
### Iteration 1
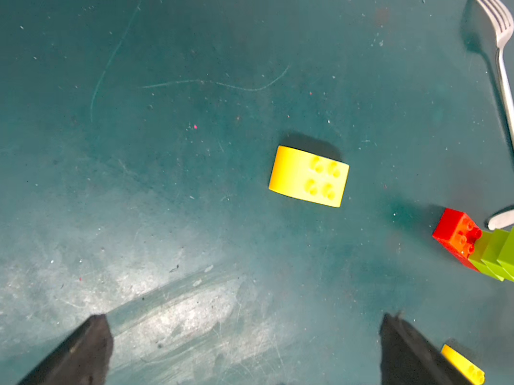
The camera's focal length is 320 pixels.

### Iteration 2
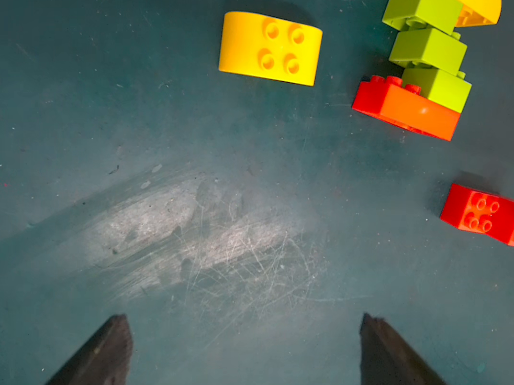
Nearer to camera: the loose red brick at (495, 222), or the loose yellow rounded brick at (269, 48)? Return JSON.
{"answer": "loose yellow rounded brick"}

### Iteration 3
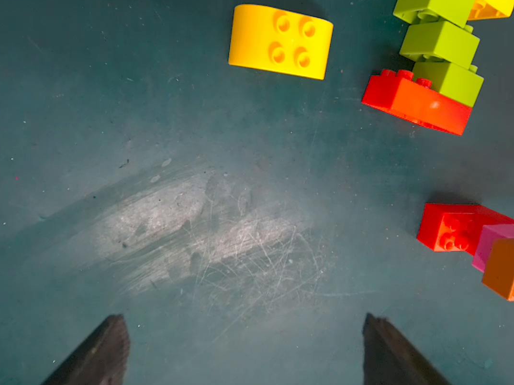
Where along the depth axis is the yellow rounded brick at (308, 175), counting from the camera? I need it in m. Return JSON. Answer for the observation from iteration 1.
{"answer_m": 0.233}
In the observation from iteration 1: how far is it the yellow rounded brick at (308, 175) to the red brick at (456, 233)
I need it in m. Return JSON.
{"answer_m": 0.178}
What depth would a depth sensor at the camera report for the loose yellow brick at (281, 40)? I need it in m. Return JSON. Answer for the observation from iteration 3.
{"answer_m": 0.183}
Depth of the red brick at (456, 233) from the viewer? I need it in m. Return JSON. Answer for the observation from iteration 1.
{"answer_m": 0.304}
